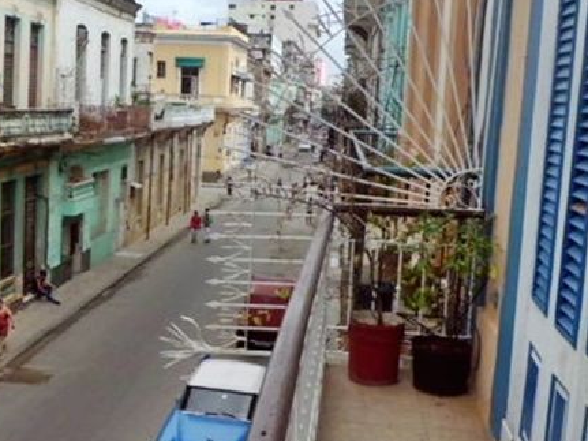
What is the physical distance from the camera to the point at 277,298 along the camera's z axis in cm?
1703

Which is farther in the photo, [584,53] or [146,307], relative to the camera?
[146,307]

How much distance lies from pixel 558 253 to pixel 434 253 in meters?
2.04

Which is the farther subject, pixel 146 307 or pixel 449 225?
pixel 146 307

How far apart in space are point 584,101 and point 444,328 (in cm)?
312

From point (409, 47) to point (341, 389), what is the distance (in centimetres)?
789

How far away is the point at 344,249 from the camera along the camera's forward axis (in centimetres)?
893

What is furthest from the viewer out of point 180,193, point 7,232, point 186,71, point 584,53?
point 186,71

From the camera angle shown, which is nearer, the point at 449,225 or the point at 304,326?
the point at 304,326

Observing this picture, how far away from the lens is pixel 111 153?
29.6 metres

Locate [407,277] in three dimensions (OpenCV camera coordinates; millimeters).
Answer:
(912, 466, 7642)

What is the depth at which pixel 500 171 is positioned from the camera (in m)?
7.26

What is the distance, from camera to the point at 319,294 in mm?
4727

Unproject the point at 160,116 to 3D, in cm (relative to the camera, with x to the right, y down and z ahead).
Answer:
(-497, -386, 3406)

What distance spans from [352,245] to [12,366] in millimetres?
11790

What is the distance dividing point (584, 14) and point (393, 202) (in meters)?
2.85

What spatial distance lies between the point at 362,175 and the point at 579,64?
378 cm

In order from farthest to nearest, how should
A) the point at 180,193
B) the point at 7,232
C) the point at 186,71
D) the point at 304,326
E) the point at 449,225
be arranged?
the point at 186,71, the point at 180,193, the point at 7,232, the point at 449,225, the point at 304,326

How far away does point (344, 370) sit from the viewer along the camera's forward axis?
7.41 meters

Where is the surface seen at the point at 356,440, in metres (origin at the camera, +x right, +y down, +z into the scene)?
(0.39, 1.39, 5.94)

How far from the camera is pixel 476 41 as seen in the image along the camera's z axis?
28.3 ft

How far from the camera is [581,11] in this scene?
5.25m

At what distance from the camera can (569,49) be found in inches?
217
